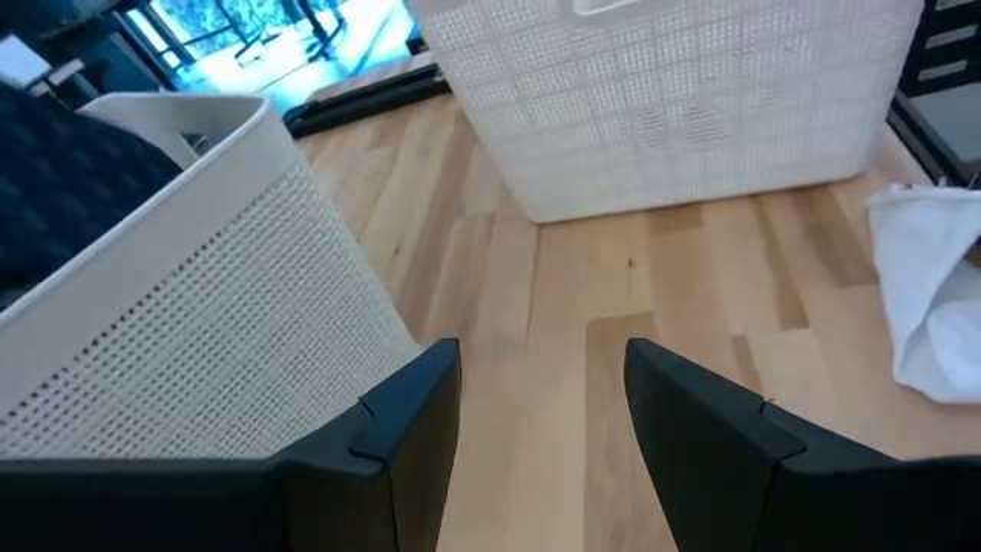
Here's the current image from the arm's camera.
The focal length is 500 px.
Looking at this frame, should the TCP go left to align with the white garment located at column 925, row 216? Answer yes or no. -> No
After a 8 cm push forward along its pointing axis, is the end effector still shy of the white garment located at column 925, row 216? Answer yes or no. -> Yes
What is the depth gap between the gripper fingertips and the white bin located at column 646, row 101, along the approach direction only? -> 25.0 cm
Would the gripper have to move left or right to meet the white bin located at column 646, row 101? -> Right
